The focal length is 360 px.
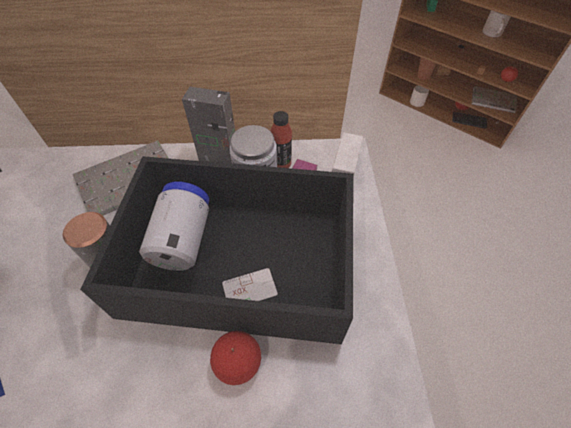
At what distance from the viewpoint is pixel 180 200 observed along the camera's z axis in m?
0.564

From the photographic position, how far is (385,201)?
1.508 m

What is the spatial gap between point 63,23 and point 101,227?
64.8cm

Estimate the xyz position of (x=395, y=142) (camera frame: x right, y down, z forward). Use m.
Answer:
(0.518, -0.337, 1.710)

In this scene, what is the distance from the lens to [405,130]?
1755 mm

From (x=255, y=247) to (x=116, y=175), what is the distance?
1.143 feet

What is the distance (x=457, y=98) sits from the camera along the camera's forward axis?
167.6 centimetres

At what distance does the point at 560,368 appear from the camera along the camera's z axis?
3.708 feet

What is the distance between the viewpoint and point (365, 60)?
2.100 m

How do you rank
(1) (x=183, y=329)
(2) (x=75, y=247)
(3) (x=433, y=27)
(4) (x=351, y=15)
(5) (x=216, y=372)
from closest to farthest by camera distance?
(5) (x=216, y=372)
(2) (x=75, y=247)
(1) (x=183, y=329)
(4) (x=351, y=15)
(3) (x=433, y=27)

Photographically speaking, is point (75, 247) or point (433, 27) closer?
point (75, 247)

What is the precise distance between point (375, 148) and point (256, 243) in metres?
1.162

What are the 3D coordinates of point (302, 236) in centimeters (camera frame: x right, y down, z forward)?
(3.4, 4.3, 69.8)

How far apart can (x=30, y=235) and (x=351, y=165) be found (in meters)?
0.642

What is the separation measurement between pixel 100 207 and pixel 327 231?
1.481ft

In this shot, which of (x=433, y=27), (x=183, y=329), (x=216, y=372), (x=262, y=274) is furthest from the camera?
(x=433, y=27)

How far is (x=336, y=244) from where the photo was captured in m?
0.687

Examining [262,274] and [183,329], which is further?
[262,274]

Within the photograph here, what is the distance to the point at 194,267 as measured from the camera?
0.659m

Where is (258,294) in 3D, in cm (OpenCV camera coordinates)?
(-4.7, 14.0, 62.8)

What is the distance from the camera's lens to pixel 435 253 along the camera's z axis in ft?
4.480

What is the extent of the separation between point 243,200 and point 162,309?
0.864 ft

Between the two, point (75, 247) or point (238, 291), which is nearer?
point (75, 247)
